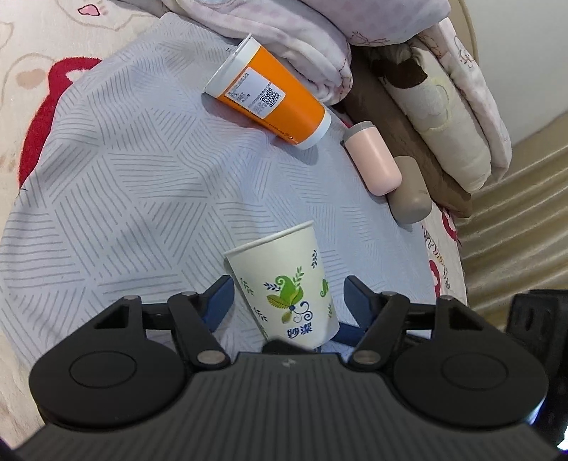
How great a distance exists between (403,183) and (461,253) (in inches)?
36.96

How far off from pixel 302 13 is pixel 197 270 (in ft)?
1.18

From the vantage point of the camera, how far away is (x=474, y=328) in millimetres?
67

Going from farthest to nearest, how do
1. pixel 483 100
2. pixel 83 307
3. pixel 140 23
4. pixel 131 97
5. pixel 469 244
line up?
1. pixel 469 244
2. pixel 483 100
3. pixel 140 23
4. pixel 131 97
5. pixel 83 307

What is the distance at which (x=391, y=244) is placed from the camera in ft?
1.25

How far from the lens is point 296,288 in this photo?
0.479ft

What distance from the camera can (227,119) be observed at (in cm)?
25.6

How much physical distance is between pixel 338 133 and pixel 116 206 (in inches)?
14.01

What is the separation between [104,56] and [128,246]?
23.3 centimetres

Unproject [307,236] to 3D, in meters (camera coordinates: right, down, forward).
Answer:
(0.012, 0.010, 0.152)

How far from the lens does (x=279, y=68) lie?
0.23 meters

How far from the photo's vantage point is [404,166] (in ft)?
1.34

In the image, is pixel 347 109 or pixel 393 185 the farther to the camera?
pixel 347 109

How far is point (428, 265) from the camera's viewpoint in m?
0.46

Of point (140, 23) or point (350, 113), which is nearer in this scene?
point (140, 23)

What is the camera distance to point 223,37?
0.990 ft

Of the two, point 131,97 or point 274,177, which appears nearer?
point 131,97

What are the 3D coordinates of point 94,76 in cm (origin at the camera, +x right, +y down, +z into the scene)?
(-17.3, -12.9, 16.5)

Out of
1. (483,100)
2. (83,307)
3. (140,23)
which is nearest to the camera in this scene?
(83,307)

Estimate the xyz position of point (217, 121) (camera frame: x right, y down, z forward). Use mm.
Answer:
(-70, -99, 247)

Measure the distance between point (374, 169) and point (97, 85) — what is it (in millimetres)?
368

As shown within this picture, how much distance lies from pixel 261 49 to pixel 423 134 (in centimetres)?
48.3

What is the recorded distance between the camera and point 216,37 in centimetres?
29.4
